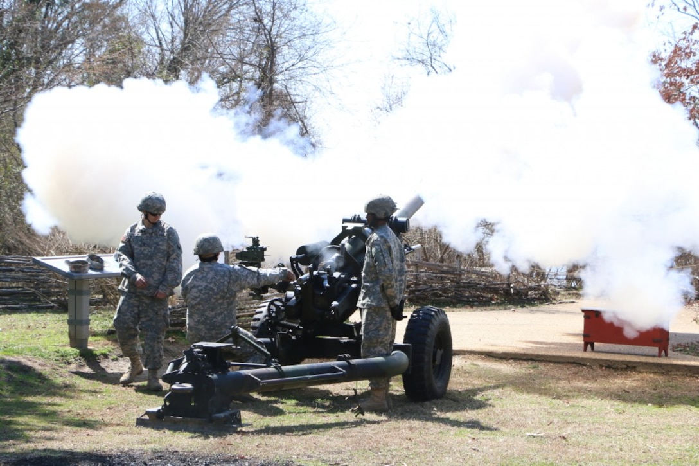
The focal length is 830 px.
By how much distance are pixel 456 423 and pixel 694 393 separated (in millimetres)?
3020

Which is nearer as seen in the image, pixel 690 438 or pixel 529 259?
pixel 690 438

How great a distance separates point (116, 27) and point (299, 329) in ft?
54.1

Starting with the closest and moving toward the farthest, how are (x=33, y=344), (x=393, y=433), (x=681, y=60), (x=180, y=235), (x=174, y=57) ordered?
1. (x=393, y=433)
2. (x=33, y=344)
3. (x=180, y=235)
4. (x=681, y=60)
5. (x=174, y=57)

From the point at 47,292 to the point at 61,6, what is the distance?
951 centimetres

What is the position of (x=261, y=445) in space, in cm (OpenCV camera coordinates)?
(-59, 143, 559)

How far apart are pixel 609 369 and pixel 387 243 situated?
369cm

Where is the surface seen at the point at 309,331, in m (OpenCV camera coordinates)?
(-0.40, 0.98, 8.22)

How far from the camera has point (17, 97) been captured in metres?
17.4

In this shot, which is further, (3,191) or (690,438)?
(3,191)

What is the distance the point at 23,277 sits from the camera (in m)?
14.7

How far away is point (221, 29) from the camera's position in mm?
23609

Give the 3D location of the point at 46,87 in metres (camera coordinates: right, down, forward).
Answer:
(-6.64, -3.20, 18.16)

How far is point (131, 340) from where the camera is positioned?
26.4 feet

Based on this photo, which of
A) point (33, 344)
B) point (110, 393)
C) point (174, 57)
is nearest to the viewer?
point (110, 393)

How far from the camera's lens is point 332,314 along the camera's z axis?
26.0 ft

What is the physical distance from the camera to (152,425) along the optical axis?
607cm

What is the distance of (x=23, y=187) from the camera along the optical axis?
18.5 metres

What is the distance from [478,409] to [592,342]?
339 centimetres

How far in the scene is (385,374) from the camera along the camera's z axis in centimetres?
709

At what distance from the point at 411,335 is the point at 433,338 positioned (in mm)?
217

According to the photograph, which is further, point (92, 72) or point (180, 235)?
point (92, 72)

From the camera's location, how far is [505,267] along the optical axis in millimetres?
14961
